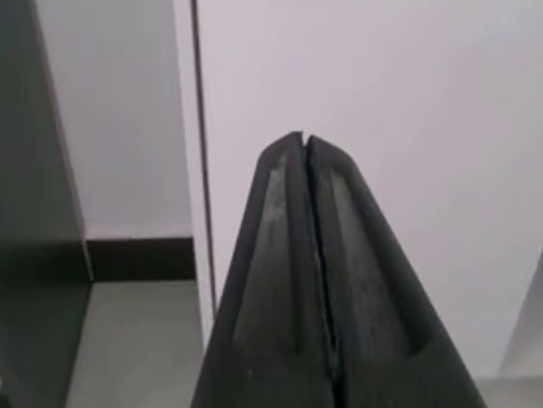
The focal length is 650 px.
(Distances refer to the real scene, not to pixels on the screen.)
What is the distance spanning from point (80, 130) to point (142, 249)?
18.5 cm

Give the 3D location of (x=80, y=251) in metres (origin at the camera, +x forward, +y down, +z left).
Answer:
(0.790, 0.056, 0.230)

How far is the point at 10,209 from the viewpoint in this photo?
572mm

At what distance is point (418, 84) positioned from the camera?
397 mm

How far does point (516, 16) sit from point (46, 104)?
1.542ft

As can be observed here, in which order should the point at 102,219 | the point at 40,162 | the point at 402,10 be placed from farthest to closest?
the point at 102,219
the point at 40,162
the point at 402,10

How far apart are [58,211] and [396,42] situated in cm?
45.6

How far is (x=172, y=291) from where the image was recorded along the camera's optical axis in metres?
0.839

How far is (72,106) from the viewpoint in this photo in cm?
70.9

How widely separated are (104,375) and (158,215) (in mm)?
196

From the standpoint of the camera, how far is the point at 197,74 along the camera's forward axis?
0.386 meters

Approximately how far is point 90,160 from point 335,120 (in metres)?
0.425

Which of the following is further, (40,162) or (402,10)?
(40,162)

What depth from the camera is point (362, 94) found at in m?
0.400

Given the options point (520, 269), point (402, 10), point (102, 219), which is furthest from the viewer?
point (102, 219)

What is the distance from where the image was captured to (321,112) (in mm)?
406

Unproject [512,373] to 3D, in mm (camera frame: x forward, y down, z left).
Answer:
(614, 153, -217)

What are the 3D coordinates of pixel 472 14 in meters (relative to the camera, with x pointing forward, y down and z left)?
(0.370, -0.105, -0.111)

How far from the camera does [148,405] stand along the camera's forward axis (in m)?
0.740

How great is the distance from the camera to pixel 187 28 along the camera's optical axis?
36.5 cm

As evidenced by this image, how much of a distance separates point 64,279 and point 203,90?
1.373ft

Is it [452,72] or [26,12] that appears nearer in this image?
[452,72]

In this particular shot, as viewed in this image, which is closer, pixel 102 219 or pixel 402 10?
pixel 402 10
